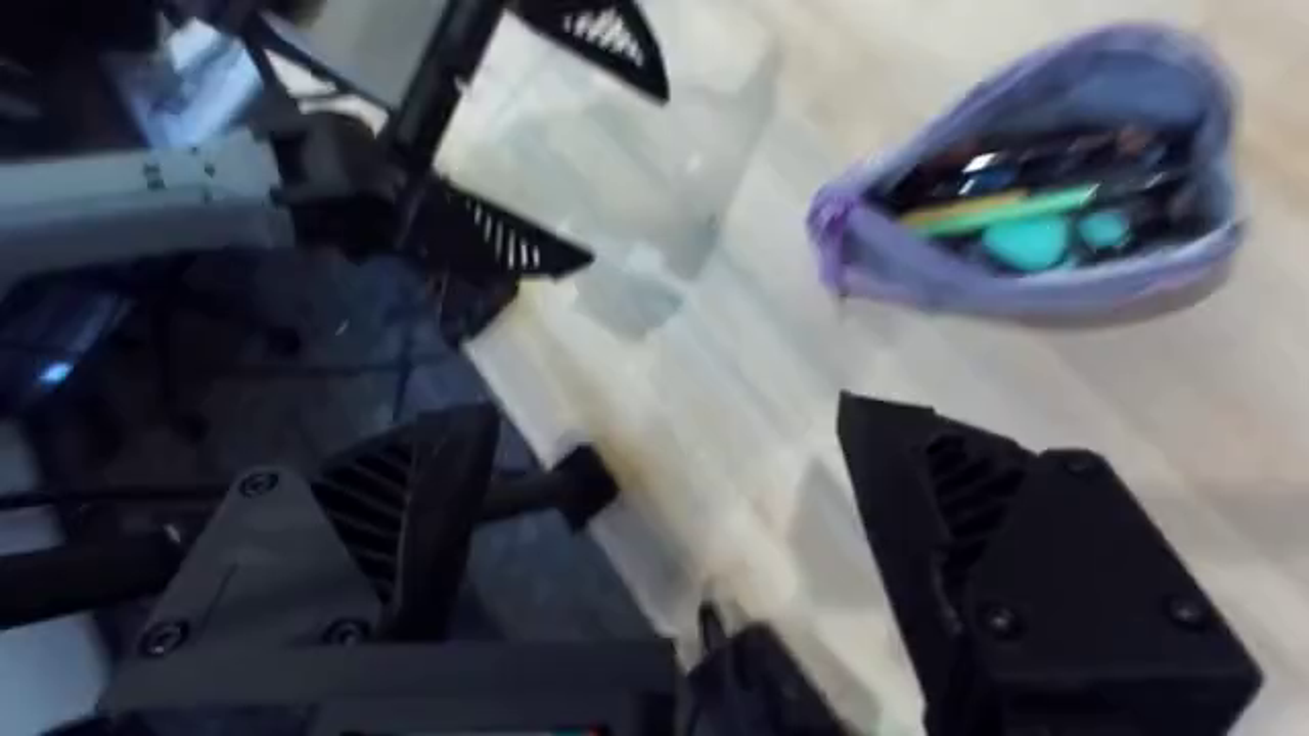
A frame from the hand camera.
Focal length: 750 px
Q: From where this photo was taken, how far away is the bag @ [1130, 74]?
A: Roughly 36.3 cm
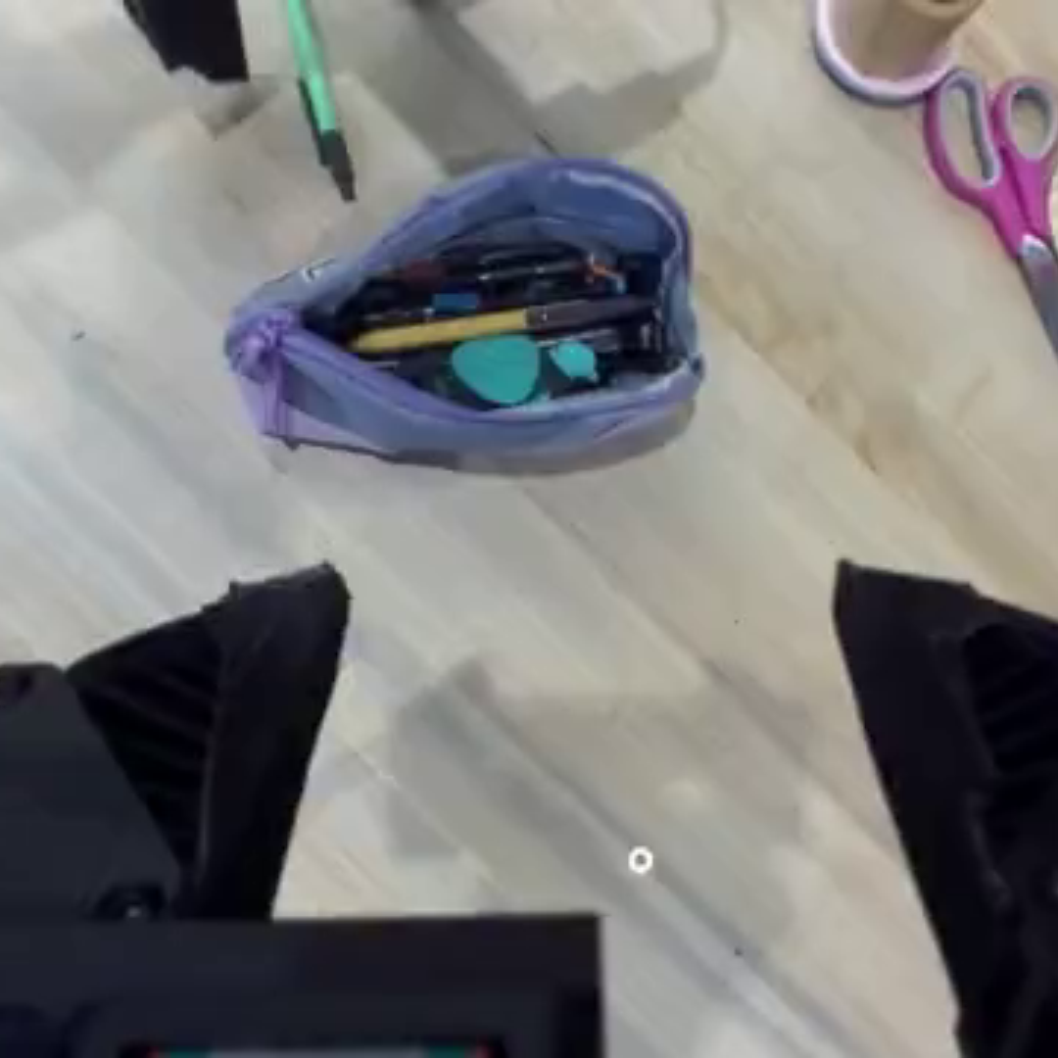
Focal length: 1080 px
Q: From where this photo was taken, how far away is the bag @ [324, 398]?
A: Roughly 47.3 cm
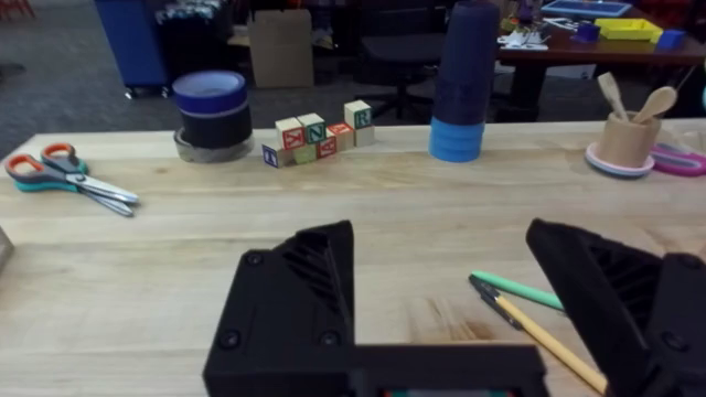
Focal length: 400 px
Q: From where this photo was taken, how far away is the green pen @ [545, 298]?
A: Roughly 36.2 cm
